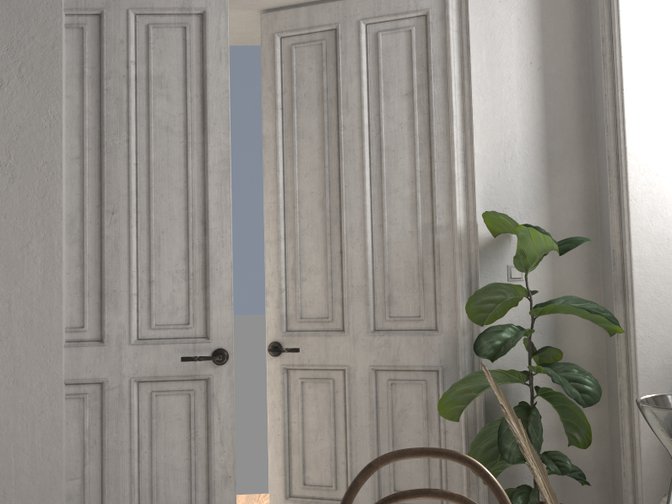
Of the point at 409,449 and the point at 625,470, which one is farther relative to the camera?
the point at 625,470

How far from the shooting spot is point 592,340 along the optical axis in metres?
3.59

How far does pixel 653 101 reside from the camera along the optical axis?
10.8 ft

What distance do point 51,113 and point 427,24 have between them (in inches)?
74.0

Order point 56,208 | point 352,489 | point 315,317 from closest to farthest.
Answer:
point 352,489 → point 56,208 → point 315,317

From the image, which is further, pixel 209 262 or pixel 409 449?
pixel 209 262

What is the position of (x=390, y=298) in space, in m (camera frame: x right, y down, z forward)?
(0.27, 0.23, 3.76)

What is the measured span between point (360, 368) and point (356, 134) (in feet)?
3.91

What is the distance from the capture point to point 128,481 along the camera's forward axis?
11.7 ft

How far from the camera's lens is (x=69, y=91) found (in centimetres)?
367

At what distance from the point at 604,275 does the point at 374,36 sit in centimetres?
167

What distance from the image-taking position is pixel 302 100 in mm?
3985

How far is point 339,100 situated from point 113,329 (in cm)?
160

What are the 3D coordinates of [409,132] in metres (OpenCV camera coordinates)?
(0.37, -0.60, 3.75)

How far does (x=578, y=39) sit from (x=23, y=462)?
3340 millimetres

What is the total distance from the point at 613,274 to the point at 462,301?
71 centimetres

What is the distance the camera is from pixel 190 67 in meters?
3.68

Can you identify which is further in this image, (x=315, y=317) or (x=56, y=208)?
(x=315, y=317)

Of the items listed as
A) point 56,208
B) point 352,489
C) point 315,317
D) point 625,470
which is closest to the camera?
point 352,489

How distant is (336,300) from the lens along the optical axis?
3865 millimetres

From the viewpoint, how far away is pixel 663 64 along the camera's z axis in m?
3.29

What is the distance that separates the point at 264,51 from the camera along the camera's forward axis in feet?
13.3

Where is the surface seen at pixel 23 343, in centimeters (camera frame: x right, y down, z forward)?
(-145, 42, 356)
